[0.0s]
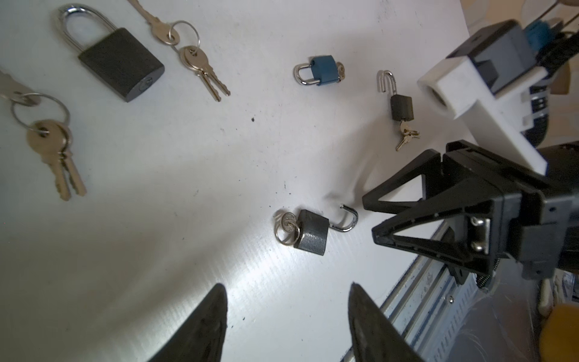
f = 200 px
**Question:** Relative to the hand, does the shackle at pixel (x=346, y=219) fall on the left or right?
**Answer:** right

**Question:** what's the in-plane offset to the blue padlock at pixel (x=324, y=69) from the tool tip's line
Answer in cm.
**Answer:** right 3.8 centimeters, then up 9.0 centimeters

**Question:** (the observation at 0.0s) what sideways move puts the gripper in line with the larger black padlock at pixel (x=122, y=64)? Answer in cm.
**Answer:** left 9.8 centimeters

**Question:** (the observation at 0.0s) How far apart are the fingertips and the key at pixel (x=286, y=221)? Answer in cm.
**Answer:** roughly 8.2 centimeters

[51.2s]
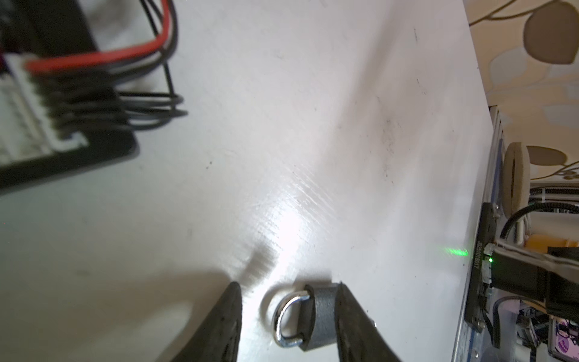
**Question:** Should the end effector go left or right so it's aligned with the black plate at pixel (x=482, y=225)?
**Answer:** right

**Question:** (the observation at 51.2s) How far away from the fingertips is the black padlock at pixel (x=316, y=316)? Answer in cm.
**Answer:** roughly 3.2 centimeters

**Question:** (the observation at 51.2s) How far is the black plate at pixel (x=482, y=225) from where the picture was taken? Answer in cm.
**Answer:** roughly 35.0 centimeters

